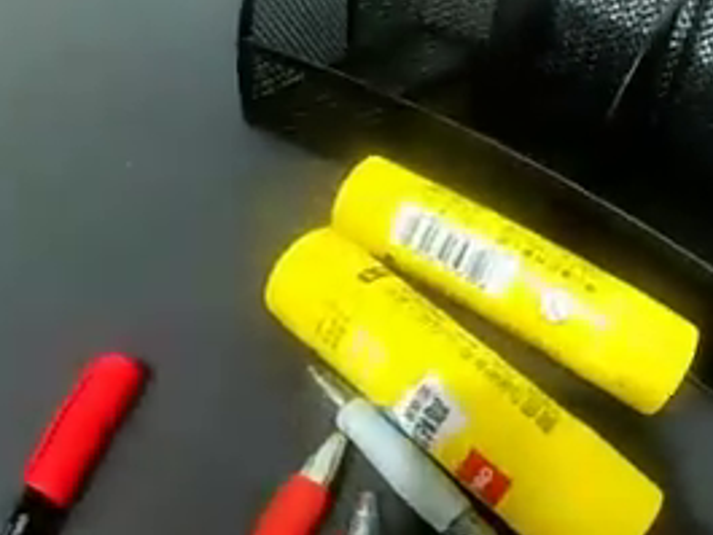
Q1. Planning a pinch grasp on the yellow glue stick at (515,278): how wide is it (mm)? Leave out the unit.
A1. 26

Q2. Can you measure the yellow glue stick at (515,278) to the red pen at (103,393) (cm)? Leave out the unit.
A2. 11.3

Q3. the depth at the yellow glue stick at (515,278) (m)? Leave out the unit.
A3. 0.146

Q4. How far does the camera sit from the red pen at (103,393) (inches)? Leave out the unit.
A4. 5.4

